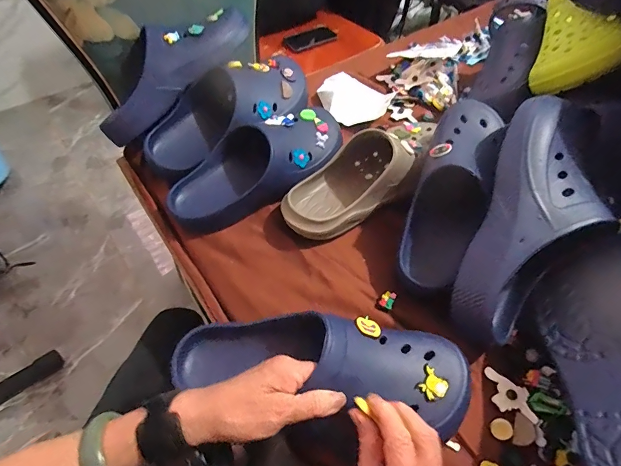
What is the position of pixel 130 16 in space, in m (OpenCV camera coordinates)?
(-0.267, -0.321, 0.541)

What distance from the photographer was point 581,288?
0.373m

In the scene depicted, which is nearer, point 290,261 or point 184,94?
point 290,261

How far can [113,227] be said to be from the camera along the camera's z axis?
48.52 inches

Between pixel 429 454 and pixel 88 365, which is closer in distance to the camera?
pixel 429 454

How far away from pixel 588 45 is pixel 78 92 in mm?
1931

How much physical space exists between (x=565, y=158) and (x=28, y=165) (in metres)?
1.767

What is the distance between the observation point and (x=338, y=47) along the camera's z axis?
1125mm

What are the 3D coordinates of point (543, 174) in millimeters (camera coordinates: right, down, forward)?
(238, -60, 383)

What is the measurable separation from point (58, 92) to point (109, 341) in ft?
4.125

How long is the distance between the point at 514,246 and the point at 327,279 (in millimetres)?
210

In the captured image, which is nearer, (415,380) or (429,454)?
(429,454)

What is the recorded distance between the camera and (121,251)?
1.188m

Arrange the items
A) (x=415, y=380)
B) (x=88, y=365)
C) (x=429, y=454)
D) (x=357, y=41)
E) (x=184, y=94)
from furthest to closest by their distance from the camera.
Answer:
(x=357, y=41) → (x=88, y=365) → (x=184, y=94) → (x=415, y=380) → (x=429, y=454)

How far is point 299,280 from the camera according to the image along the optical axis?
1.544 ft

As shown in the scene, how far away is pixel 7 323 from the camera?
104.2 cm

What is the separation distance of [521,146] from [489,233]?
0.332ft

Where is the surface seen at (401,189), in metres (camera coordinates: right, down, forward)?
(0.126, -0.061, 0.515)

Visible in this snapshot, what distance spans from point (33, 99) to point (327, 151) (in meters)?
1.670

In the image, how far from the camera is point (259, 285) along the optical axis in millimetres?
476

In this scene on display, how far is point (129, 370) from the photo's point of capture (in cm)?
56.8

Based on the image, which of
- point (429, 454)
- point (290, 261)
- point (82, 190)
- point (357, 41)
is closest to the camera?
point (429, 454)

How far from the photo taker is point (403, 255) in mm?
454
